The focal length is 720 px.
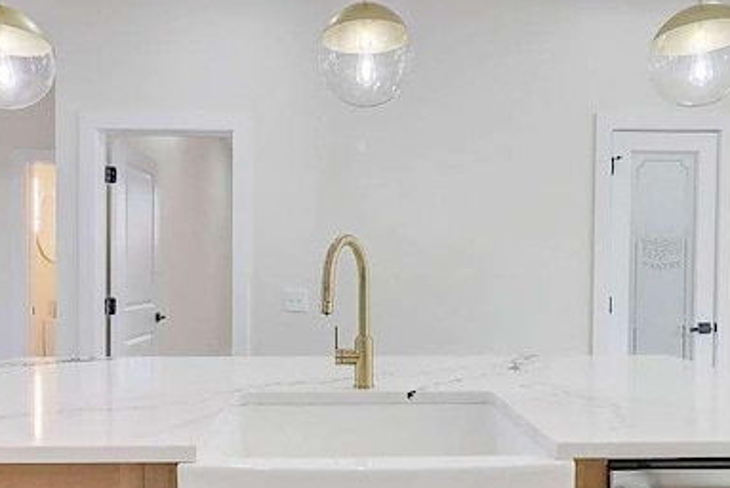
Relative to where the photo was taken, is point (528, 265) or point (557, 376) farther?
point (528, 265)

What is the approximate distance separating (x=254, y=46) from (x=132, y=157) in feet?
3.24

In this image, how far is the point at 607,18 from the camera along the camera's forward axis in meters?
3.88

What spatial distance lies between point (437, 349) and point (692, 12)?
214 centimetres

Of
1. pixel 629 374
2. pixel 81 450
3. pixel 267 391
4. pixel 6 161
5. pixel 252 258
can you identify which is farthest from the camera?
pixel 6 161

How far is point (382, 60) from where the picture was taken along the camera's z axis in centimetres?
218

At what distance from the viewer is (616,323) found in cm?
382

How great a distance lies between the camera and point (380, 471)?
43.3 inches

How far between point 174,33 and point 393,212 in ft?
4.83

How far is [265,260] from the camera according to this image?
149 inches

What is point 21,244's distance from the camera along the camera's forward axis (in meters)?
5.20

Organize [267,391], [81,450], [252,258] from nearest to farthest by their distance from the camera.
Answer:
[81,450], [267,391], [252,258]

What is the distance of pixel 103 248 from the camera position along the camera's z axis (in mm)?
3790

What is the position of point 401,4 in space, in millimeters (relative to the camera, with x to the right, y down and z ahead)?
(186, -1241, 3864)

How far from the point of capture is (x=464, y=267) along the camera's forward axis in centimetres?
384

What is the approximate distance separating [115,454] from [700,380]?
147 cm

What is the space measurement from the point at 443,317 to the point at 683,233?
1.33 meters

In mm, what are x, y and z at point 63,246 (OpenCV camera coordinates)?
(-1588, 18, 3748)

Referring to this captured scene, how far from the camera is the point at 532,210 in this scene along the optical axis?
12.7 ft

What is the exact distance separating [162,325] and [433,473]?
376cm

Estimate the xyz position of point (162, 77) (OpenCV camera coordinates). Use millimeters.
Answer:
(-1053, -862, 3781)

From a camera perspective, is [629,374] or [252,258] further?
[252,258]
